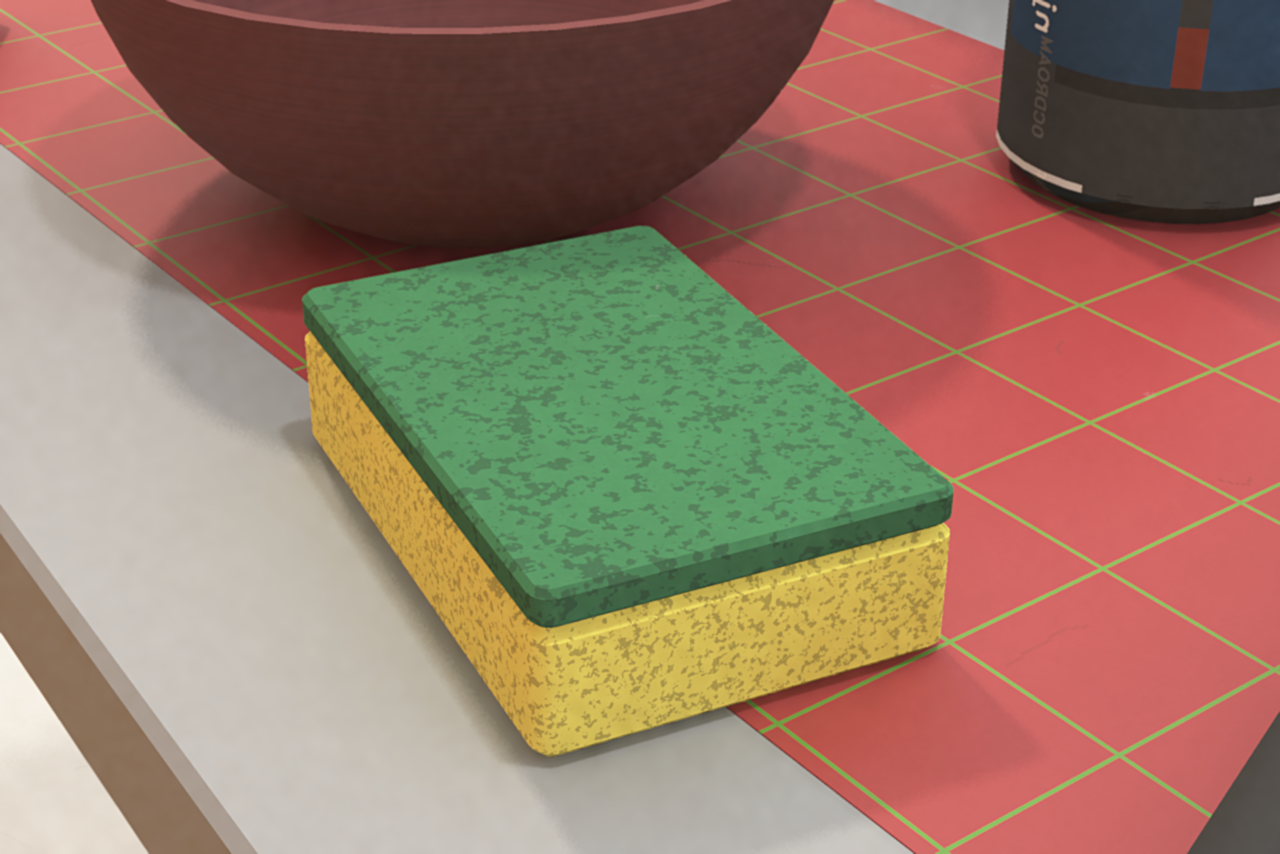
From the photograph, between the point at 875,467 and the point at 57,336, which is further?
the point at 57,336

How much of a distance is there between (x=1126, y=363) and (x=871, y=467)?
0.104 metres

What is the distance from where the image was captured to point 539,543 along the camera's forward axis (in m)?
0.278

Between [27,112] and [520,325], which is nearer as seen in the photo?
[520,325]

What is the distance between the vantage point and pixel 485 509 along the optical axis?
28.6 cm

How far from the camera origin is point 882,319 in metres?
0.397

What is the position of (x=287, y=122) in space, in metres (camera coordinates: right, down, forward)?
(-0.062, -0.054, 0.376)

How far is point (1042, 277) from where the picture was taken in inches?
16.28

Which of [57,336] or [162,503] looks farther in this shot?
[57,336]

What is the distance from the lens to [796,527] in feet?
0.927

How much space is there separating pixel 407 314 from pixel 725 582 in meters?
0.082

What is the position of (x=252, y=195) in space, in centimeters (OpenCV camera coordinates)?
(-8.1, -4.8, 44.5)

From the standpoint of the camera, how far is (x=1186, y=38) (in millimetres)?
411

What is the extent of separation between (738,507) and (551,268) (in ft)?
0.261

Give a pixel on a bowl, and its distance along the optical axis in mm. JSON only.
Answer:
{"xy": [464, 102], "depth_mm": 365}

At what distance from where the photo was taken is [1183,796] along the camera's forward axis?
277 mm

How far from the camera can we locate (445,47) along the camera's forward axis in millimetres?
358

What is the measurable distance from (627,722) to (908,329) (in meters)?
0.134
